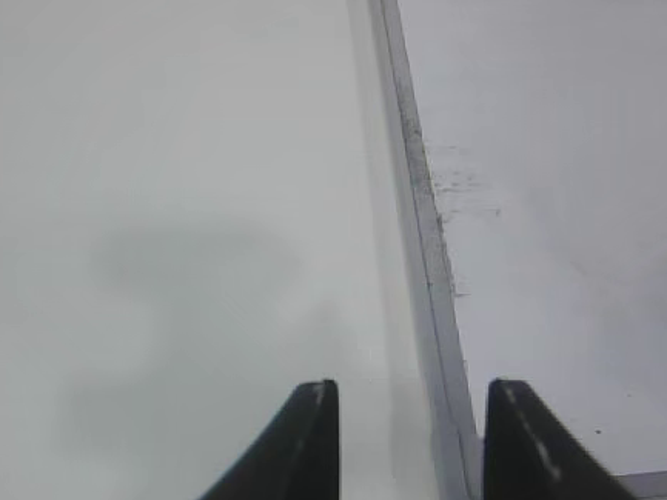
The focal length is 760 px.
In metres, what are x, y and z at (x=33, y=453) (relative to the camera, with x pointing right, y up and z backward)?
(-0.127, -0.087, -0.340)

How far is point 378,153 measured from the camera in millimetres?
434

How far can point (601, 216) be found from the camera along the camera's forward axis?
15.15 inches

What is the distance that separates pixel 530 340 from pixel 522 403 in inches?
9.76

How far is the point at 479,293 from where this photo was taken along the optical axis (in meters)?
0.362

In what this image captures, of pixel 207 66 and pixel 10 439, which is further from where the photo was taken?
pixel 207 66

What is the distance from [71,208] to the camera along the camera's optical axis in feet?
1.387

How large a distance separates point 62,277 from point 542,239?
0.797ft

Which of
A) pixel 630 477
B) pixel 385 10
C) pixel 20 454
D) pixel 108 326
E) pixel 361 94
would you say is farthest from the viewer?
pixel 385 10

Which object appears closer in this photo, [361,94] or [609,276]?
[609,276]

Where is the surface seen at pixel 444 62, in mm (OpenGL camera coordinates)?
(69, 117, -465)

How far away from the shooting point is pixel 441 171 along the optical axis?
0.411 m

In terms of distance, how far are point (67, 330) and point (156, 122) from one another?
143mm

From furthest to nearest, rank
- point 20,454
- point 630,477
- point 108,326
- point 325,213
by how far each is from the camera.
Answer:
point 325,213 > point 108,326 > point 20,454 > point 630,477

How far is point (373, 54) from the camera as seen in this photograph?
0.488 m

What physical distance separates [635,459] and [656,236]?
0.123 metres

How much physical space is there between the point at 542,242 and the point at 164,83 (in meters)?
0.255

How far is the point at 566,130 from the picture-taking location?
1.392ft

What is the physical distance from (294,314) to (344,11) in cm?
24.3

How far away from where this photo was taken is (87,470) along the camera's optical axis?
1.093 ft

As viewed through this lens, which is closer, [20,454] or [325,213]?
[20,454]

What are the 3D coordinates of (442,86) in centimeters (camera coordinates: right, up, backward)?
(6.6, 9.9, -45.1)

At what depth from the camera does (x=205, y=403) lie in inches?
13.66
